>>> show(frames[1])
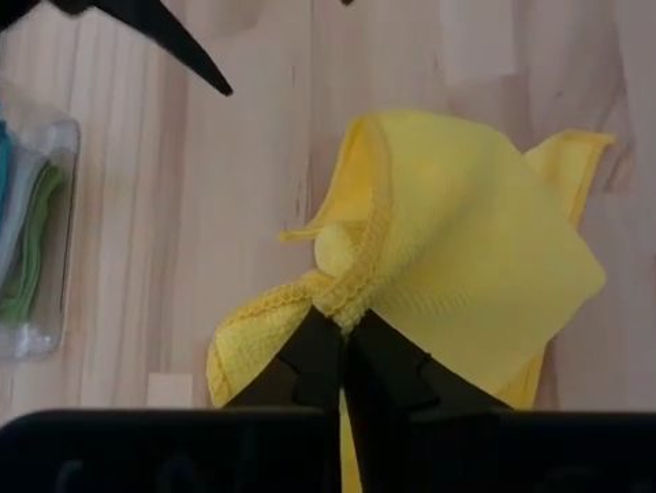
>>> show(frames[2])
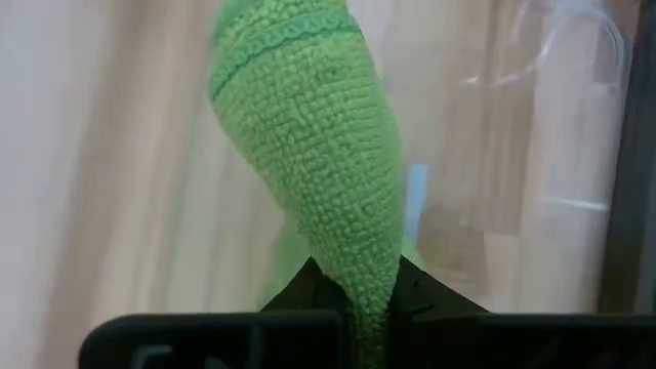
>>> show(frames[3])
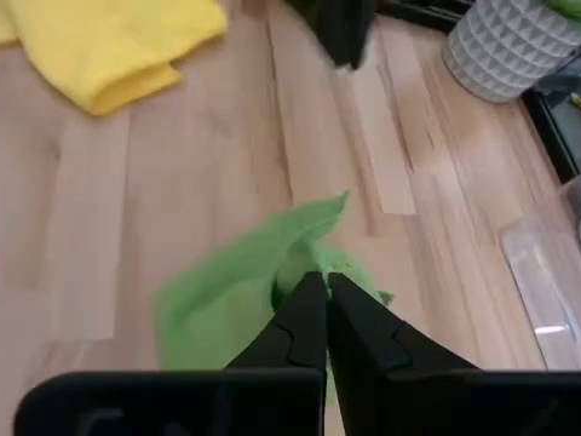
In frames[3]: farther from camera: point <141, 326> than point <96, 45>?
nope

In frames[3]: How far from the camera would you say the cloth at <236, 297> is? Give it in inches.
11.4 in

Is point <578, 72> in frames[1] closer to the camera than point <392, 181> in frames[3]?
yep

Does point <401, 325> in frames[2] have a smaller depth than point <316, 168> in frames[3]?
yep

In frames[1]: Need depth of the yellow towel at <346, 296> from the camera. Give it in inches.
3.9 in

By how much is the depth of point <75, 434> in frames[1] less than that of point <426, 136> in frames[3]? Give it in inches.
16.6 in

